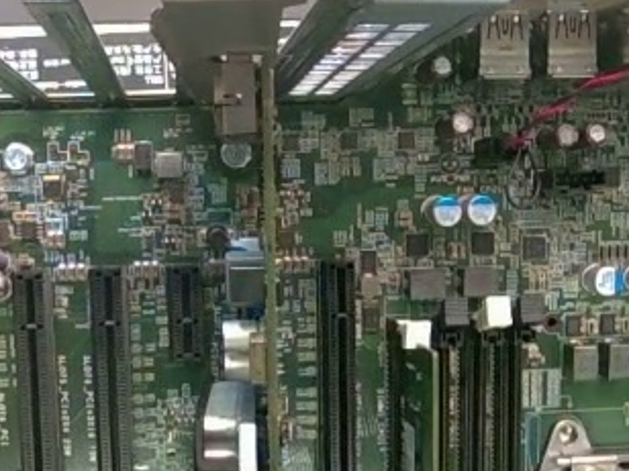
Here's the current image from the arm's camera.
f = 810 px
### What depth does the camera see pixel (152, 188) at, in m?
0.215 m.

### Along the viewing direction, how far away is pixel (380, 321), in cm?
The depth is 22.6 cm.

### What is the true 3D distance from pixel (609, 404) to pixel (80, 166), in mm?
It's about 164 mm.

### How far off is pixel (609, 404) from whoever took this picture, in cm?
Roughly 23.7 cm.

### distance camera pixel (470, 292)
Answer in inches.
Around 9.0 in.

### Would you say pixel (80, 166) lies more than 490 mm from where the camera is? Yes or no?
No.

